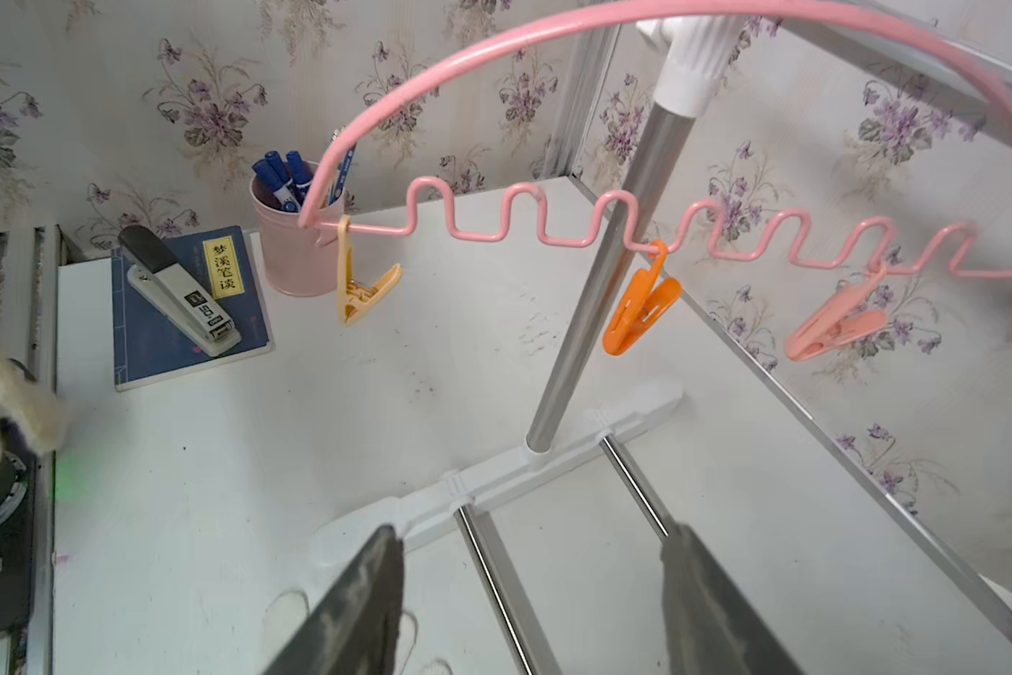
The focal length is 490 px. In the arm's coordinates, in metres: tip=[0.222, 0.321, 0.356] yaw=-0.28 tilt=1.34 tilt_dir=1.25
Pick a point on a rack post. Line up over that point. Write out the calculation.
Rack post: pixel (564, 368)
Spot straight below the gripper: below the picture
Offset right in the picture ≈ 0.066 m
Offset up in the picture ≈ 0.200 m
Picture right, in the arm's axes = (cos(yaw), sin(yaw)) = (cos(-0.28), sin(-0.28)) = (0.961, -0.276)
Picture up, in the arm's axes = (-sin(yaw), cos(yaw)) = (0.276, 0.961)
Move = offset right × picture right + offset up × picture up = 0.066 × (0.961, -0.276) + 0.200 × (0.276, 0.961) = (0.119, 0.174) m
Target = tip + move = (0.222, 0.321) + (0.119, 0.174) = (0.341, 0.495) m
Distance to move = √(0.119² + 0.174²) = 0.211 m
Lined up before the move (within 0.02 m)? 0.211 ≥ 0.02, so no
